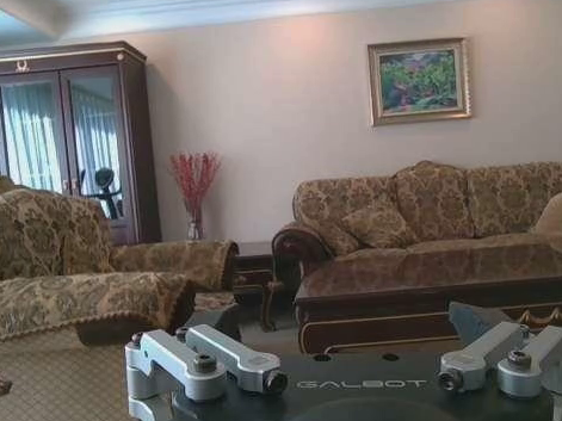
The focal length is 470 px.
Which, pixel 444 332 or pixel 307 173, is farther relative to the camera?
pixel 307 173

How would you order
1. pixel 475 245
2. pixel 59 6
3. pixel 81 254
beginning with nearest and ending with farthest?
pixel 81 254 < pixel 475 245 < pixel 59 6

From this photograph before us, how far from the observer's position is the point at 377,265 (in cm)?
222.9

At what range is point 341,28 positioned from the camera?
146.83 inches

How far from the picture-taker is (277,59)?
3.796 m

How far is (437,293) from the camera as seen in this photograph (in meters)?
1.658

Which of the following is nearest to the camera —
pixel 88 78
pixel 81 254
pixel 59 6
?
pixel 81 254

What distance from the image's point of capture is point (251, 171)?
385.4cm

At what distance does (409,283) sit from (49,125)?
9.887 feet

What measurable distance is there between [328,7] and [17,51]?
2351 mm

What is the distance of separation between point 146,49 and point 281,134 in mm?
1301

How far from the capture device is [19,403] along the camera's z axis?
162.7 cm

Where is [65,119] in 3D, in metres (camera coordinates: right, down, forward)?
(-1.565, -0.662, 3.557)

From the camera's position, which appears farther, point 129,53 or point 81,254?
point 129,53

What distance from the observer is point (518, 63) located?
11.745ft

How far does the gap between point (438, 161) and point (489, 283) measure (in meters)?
2.213

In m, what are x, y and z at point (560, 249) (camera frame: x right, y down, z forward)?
(1.352, 0.192, 2.162)

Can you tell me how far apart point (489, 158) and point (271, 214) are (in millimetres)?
1815

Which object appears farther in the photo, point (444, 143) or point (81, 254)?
point (444, 143)

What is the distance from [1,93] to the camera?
363.1 cm

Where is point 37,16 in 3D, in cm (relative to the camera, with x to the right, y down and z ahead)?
(-185.5, -149.2, 374.0)

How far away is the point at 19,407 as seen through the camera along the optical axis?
162.8cm

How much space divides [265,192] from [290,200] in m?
0.214
